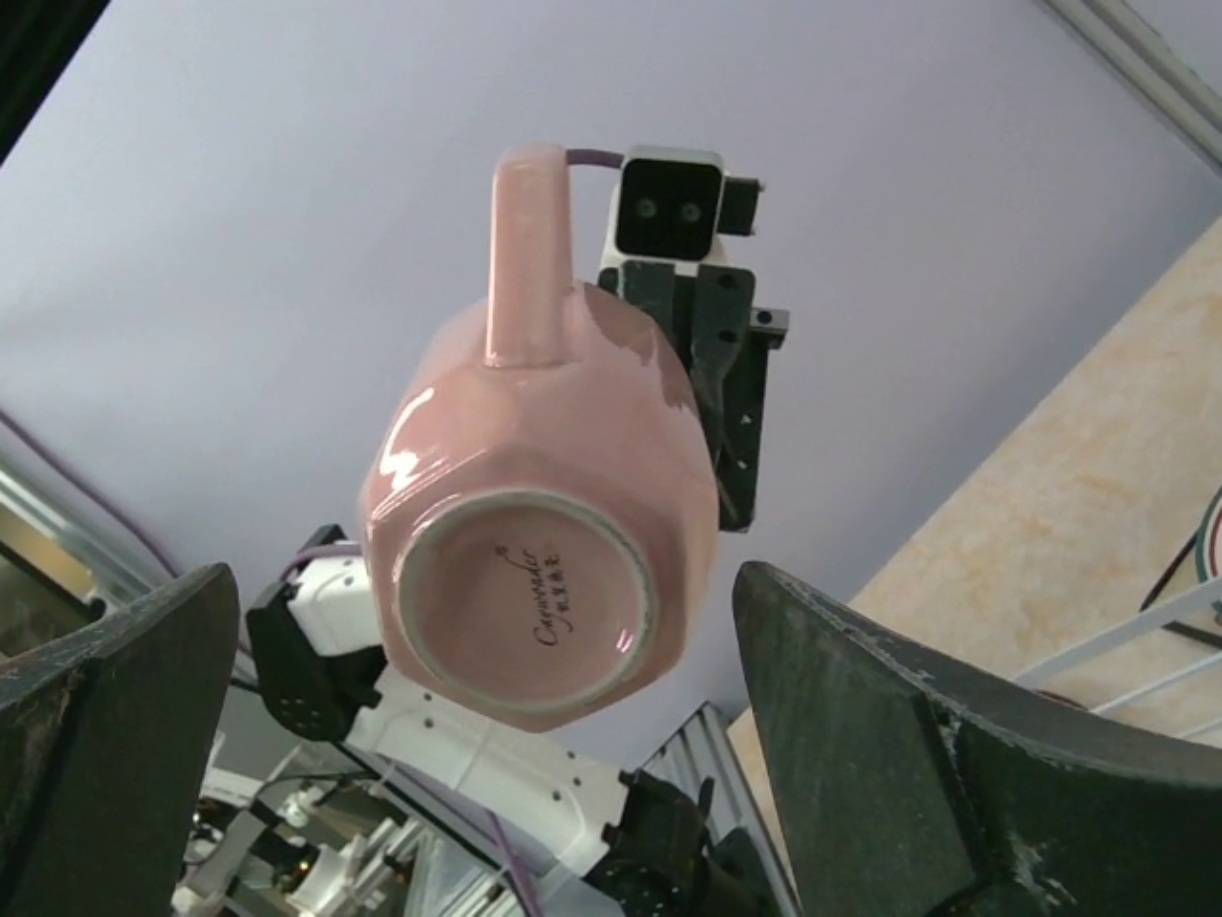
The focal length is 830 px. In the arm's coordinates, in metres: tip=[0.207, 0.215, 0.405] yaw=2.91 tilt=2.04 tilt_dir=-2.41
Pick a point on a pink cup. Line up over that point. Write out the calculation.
Pink cup: pixel (539, 491)
Where the gripper would land: (486, 578)
Gap right in the picture ≈ 0.019 m
Gap up in the picture ≈ -0.011 m, ignoring height (the point only appears above the landing spot because of the viewpoint)
Picture right, in the arm's axes = (cos(yaw), sin(yaw)) = (cos(2.91), sin(2.91)) = (-0.973, 0.230)
Picture up, in the arm's axes = (-sin(yaw), cos(yaw)) = (-0.230, -0.973)
Move = gap right × picture right + gap up × picture up = 0.019 × (-0.973, 0.230) + (-0.011) × (-0.230, -0.973) = (-0.016, 0.015) m
New position = tip + move = (0.207, 0.215) + (-0.016, 0.015) = (0.191, 0.230) m
Length of the move = √((-0.016)² + 0.015²) = 0.022 m
Lined up before moving (within 0.02 m)? 0.022 ≥ 0.02, so no
